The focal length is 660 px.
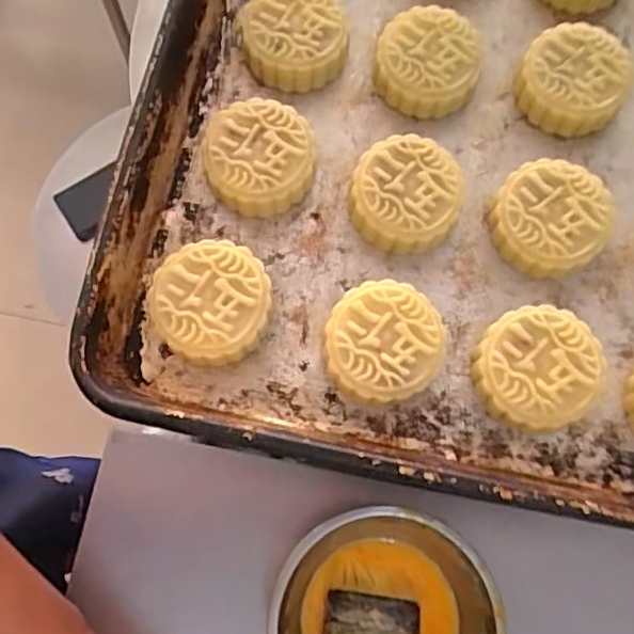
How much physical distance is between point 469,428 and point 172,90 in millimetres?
262

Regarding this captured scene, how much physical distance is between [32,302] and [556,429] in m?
1.196

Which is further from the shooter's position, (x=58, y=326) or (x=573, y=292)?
(x=58, y=326)

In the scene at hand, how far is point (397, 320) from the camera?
0.362m

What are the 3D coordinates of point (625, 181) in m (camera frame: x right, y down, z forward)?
(0.190, -0.083, 0.406)

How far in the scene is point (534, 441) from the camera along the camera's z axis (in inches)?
14.40

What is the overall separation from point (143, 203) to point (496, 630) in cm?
38.4

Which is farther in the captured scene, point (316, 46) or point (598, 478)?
point (316, 46)

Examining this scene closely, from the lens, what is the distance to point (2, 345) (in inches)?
53.76

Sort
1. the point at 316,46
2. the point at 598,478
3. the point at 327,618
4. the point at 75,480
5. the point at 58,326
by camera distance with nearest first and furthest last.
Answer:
the point at 598,478, the point at 316,46, the point at 327,618, the point at 75,480, the point at 58,326

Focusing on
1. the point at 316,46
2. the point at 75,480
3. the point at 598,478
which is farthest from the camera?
the point at 75,480

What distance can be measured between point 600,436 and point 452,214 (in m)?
0.150

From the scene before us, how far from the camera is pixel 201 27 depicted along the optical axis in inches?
16.45

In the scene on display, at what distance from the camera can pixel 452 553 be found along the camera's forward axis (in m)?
0.494

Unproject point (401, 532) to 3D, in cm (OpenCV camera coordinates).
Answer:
(6.4, 16.3, 49.9)

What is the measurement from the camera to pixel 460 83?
1.334ft

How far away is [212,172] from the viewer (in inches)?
15.01

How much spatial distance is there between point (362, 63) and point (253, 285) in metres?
0.180

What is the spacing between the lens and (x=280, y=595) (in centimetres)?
47.9

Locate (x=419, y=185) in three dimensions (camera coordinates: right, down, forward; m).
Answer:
(0.060, -0.077, 0.385)

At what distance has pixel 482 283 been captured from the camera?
39.3cm

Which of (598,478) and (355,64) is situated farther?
(355,64)

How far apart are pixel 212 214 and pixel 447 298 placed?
151 mm
